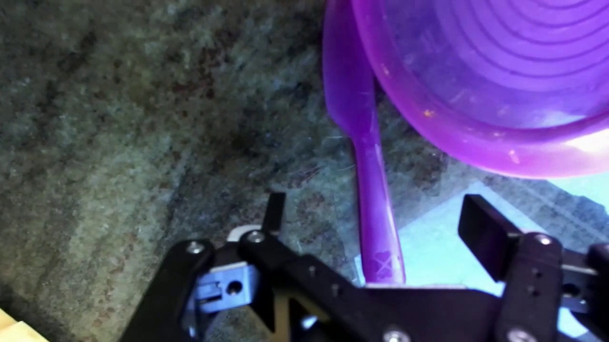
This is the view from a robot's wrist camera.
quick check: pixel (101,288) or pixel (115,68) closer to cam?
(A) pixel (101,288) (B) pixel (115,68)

B

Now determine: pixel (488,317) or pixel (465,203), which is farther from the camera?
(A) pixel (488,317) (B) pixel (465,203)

B

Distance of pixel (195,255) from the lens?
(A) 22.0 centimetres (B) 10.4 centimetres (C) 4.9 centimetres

B

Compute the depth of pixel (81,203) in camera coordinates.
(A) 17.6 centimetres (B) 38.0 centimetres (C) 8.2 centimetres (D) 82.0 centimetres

A

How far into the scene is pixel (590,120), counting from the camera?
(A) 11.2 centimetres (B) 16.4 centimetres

B

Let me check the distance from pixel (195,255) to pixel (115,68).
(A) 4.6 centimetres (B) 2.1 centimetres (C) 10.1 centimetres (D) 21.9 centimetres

C

